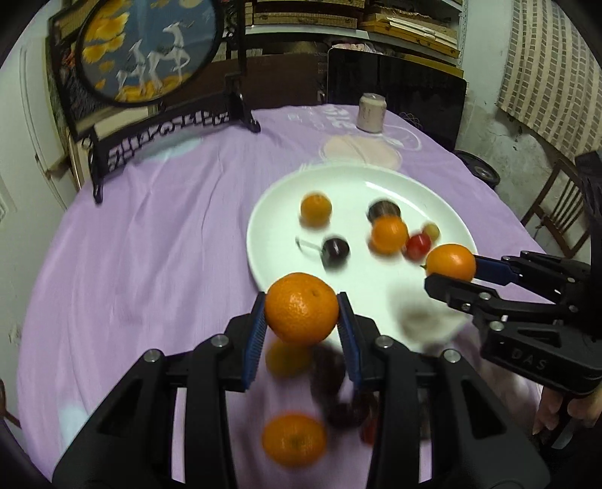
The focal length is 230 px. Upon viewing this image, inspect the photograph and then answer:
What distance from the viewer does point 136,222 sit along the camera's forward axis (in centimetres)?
26.6

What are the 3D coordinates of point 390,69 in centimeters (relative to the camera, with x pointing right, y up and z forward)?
(47.5, 90.3, 91.8)

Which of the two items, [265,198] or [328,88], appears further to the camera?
[328,88]

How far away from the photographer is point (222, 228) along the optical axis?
0.266 meters

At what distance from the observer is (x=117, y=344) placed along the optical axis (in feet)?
0.517

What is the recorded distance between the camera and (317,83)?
3.279 feet

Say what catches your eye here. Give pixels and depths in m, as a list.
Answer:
- purple tablecloth (150,263): 0.224 m
- mandarin (301,308): 0.102 m
- white plate (271,210): 0.256 m
- cloth (244,432): 0.126 m

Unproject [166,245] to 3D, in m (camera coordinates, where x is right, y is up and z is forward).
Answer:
(-0.161, -0.008, 0.243)

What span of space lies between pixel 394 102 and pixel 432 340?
130.9 cm

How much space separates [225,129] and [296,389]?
0.540 m

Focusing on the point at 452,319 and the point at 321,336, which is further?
the point at 452,319

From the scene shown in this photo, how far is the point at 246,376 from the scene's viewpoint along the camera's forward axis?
0.216 ft

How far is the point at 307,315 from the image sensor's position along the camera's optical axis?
101 millimetres

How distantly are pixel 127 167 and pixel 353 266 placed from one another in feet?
1.578

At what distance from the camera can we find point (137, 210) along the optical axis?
28.2cm

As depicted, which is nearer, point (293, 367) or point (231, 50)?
point (293, 367)

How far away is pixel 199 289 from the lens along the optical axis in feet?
0.687

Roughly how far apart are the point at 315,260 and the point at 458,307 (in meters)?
0.149
